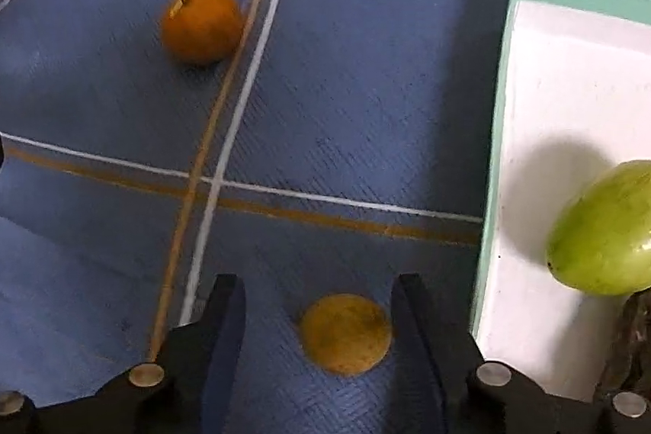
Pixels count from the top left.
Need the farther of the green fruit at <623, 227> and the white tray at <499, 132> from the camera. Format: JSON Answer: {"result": "white tray"}
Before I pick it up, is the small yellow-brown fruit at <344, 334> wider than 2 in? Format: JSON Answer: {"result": false}
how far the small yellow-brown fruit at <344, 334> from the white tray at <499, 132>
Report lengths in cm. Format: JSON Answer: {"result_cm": 7.4}
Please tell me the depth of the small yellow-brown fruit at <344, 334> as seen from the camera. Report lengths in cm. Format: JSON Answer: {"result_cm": 12.5}
